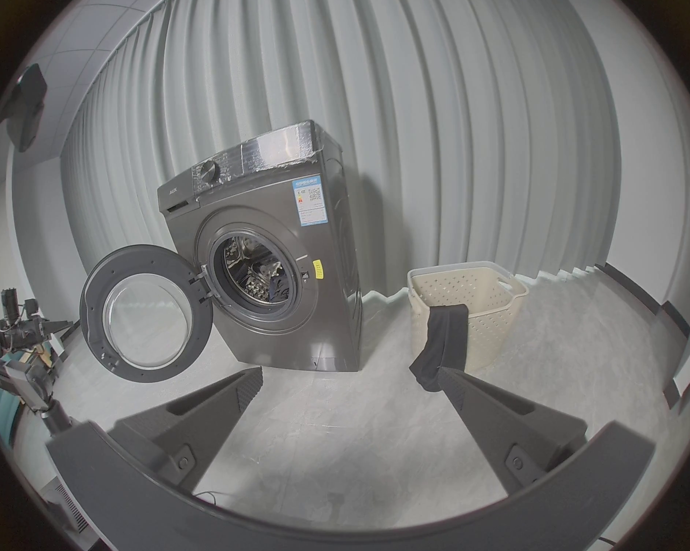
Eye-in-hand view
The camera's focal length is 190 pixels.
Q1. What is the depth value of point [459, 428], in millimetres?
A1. Estimated at 450 millimetres.

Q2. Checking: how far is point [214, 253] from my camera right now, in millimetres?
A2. Point [214, 253] sits about 535 millimetres away.

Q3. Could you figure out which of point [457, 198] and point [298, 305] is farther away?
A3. Point [457, 198] is more distant.

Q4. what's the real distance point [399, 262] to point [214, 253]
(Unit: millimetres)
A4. Roughly 899 millimetres in a straight line.

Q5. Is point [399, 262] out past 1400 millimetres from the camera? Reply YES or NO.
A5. NO.

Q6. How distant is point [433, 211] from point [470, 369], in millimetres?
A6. roughly 748 millimetres

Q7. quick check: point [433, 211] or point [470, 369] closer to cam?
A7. The nearer one is point [470, 369].

